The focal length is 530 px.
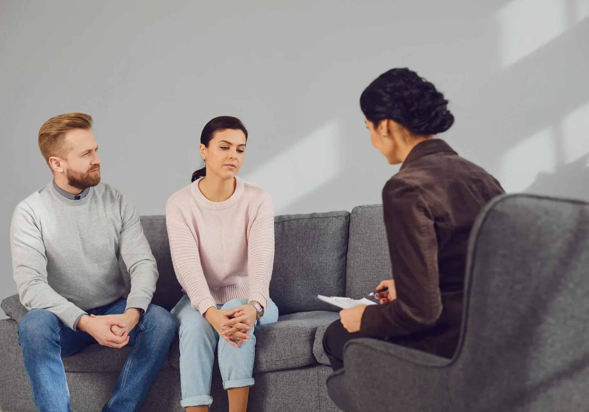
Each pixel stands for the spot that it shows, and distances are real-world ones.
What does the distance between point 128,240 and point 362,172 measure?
4.50ft

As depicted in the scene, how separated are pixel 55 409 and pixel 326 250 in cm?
119

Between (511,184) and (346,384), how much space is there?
6.42ft

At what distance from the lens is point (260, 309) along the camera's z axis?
1.88 metres

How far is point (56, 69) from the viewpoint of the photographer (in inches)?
132

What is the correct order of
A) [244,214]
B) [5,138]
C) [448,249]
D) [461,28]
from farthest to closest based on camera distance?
1. [5,138]
2. [461,28]
3. [244,214]
4. [448,249]

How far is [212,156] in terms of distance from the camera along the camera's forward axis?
6.61 feet

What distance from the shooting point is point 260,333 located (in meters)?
1.88

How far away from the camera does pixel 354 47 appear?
9.63 ft

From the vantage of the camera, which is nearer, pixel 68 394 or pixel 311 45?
pixel 68 394

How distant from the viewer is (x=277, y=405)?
6.12 ft

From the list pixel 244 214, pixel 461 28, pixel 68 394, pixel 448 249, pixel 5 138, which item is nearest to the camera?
pixel 448 249

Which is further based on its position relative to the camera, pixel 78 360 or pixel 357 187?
pixel 357 187

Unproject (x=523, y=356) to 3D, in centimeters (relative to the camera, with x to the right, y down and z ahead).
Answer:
(37, 24, 86)

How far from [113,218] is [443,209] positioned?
4.77ft

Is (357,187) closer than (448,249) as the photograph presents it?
No

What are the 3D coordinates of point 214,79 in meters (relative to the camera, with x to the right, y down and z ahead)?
(-0.47, -0.75, 3.13)

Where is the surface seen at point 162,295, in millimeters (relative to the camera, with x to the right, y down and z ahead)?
(-592, 403, 2377)

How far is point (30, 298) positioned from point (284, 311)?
1030 mm

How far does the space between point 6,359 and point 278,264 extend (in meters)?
1.13

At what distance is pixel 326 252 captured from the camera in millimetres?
2326

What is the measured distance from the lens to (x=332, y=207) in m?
2.97

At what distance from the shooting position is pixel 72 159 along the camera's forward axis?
1.98 m
